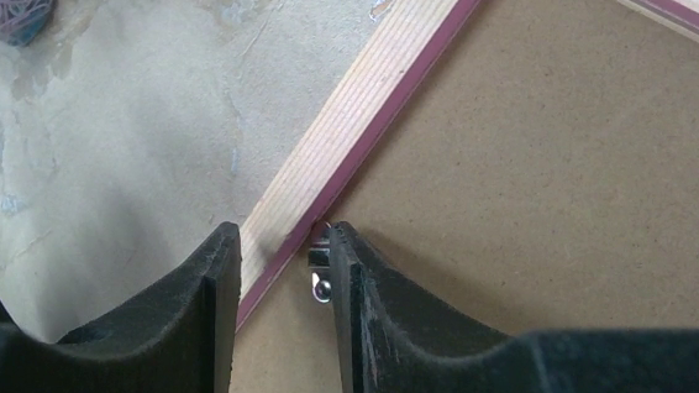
What's the camera depth reading for the rail at pixel (400, 45)? (Unit: cm) 14.2 centimetres.
State whether the rail at pixel (400, 45) appears left or right of the gripper. Right.
